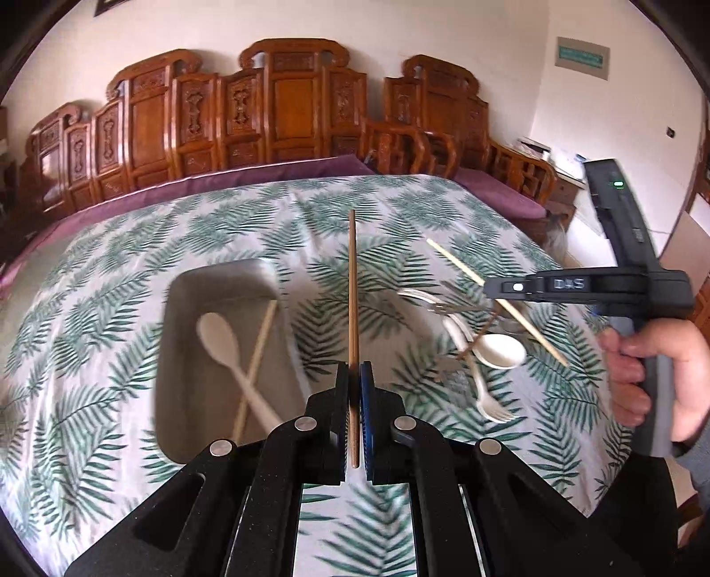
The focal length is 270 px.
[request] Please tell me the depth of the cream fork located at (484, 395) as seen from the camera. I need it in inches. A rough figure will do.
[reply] roughly 10 inches
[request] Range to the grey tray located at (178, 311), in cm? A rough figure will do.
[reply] roughly 25 centimeters
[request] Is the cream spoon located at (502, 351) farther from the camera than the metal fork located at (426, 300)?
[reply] no
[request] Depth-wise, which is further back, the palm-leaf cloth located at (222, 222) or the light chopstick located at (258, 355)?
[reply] the palm-leaf cloth
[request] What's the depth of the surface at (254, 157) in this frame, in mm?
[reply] roughly 1056 millimeters
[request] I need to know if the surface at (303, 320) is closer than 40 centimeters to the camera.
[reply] yes
